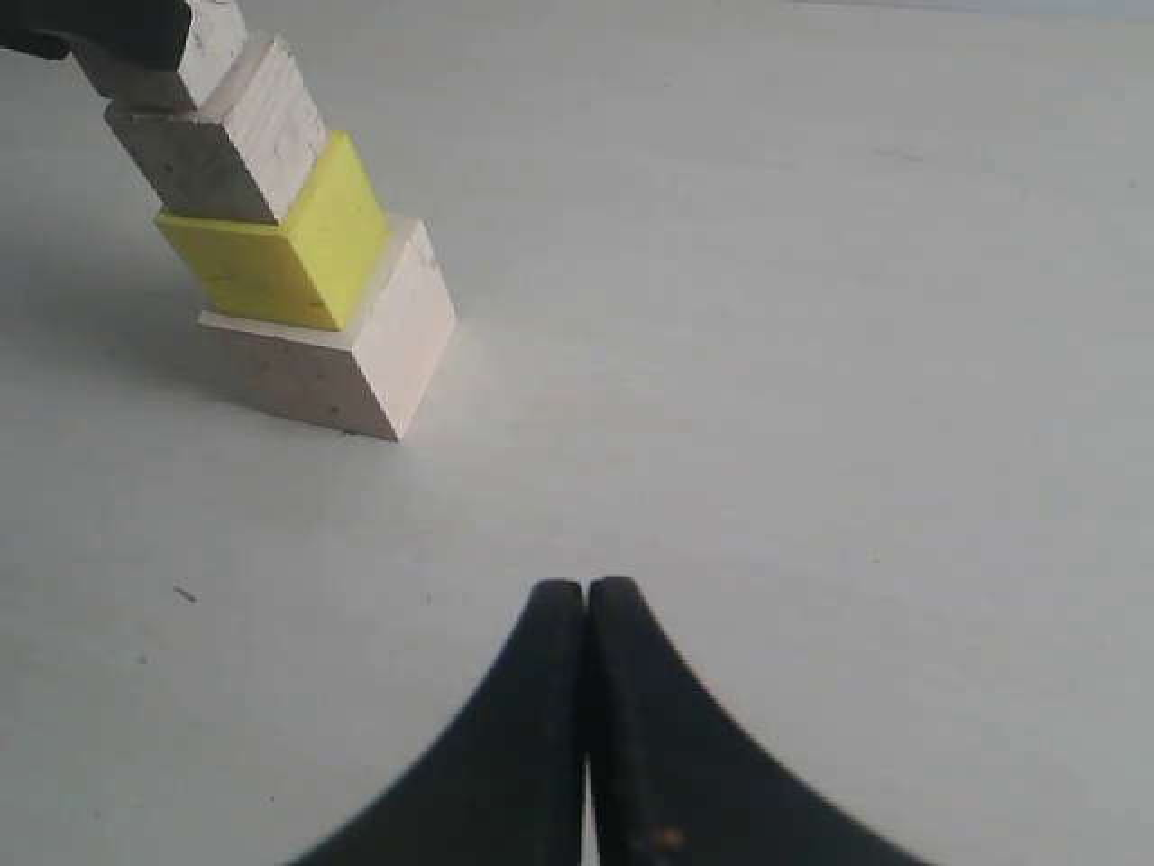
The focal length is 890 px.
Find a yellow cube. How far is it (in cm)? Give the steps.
Position in the image: (298, 271)
Edges: (205, 290), (381, 210)
Span in pixels = √((381 − 205)² + (290 − 210)²) = 193 px
True span ≈ 8.3 cm
Depth = focal length × true span / span in pixels = 890 × 8.3 / 193 = 38.3 cm
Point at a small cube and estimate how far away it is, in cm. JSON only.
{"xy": [357, 379], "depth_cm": 40.5}
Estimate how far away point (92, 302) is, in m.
0.532
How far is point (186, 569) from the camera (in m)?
0.426
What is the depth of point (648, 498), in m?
0.417
